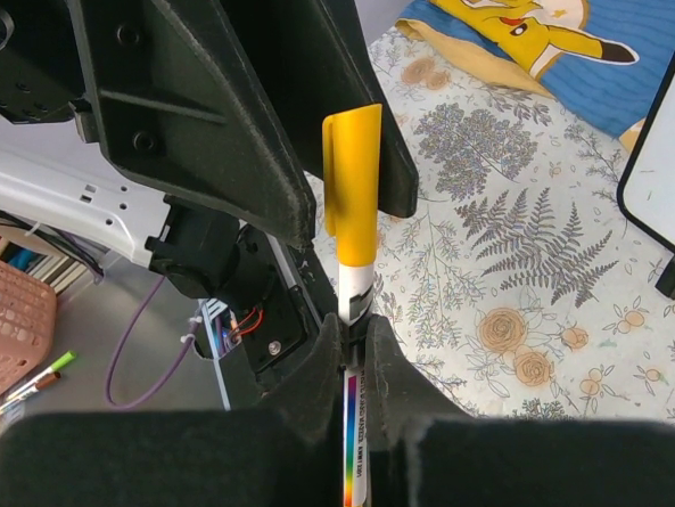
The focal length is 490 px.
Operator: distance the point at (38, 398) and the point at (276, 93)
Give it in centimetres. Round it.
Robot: 74 centimetres.
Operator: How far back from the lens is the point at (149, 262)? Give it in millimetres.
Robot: 458 millimetres.
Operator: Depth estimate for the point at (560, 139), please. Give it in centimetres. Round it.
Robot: 45 centimetres.
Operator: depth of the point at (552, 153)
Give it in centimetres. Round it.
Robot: 45 centimetres.
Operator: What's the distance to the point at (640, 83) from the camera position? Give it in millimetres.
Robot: 418 millimetres.
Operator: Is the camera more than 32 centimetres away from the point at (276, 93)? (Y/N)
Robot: N.
